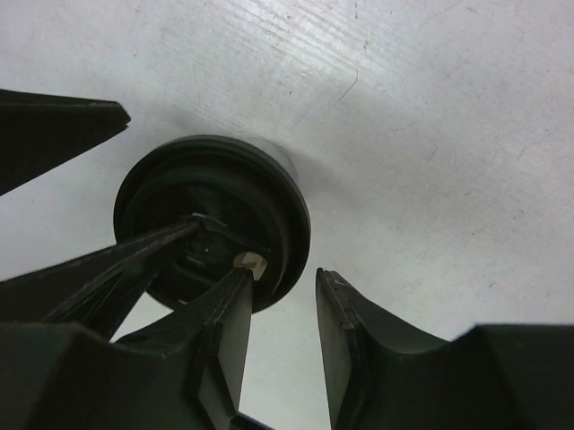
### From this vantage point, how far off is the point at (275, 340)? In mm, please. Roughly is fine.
296 mm.

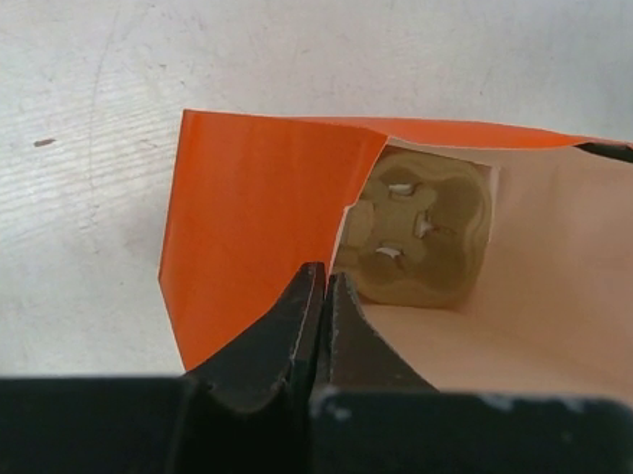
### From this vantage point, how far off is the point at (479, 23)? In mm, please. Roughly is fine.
442 mm.

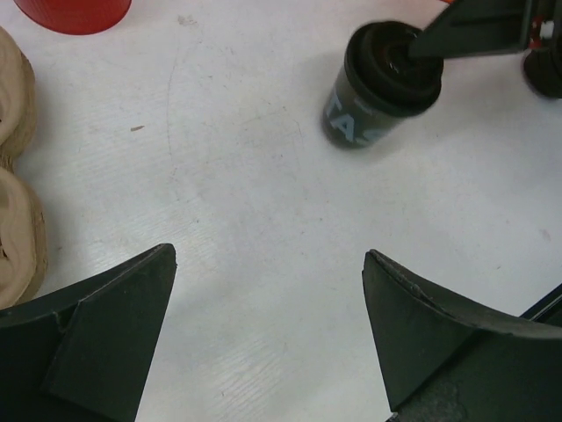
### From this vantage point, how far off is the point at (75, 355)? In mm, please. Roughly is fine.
79 mm.

